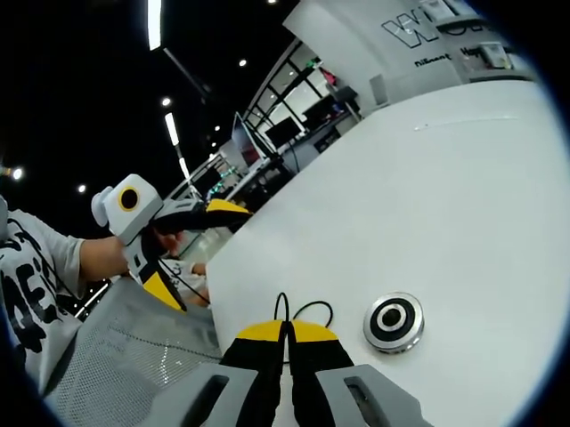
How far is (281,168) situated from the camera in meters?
0.79

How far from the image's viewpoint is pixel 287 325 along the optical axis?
0.10m

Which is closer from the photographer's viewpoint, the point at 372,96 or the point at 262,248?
the point at 262,248

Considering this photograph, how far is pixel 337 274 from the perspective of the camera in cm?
19.0

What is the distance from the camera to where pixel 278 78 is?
8.639ft

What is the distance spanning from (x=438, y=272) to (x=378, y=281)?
5.6cm

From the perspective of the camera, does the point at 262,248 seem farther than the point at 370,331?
Yes

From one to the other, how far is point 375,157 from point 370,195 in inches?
6.34

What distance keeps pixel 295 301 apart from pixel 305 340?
12.6 centimetres

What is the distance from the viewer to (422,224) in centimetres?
15.6

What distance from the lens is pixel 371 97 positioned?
153.1 centimetres

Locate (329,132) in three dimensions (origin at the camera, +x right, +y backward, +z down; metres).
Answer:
(0.440, -1.706, -0.960)

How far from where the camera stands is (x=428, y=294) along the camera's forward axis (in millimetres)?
105

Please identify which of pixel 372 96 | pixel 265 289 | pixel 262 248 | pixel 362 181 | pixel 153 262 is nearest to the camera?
pixel 153 262

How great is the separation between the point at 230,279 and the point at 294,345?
1.026 ft

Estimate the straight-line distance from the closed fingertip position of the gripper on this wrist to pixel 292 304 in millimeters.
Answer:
77

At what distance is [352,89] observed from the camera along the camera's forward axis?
64.37 inches

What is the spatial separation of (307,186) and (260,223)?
0.544 ft

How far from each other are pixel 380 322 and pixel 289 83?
140.28 inches

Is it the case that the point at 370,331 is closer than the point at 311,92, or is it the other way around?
the point at 370,331

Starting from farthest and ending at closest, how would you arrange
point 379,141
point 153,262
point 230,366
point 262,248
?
point 379,141, point 262,248, point 153,262, point 230,366

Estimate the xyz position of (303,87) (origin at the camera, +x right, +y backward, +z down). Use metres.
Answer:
(0.278, -2.502, -2.334)

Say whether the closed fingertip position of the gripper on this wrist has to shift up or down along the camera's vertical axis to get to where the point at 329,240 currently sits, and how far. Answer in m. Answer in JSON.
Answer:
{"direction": "up", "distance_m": 0.044}

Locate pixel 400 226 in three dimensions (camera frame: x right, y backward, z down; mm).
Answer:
(123, -178, -1)

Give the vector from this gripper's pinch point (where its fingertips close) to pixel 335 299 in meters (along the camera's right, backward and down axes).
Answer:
(0.042, -0.042, 0.007)

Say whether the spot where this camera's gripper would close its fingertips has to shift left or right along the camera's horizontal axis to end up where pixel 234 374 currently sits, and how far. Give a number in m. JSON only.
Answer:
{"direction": "left", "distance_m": 0.022}

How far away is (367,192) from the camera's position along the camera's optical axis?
0.911 feet
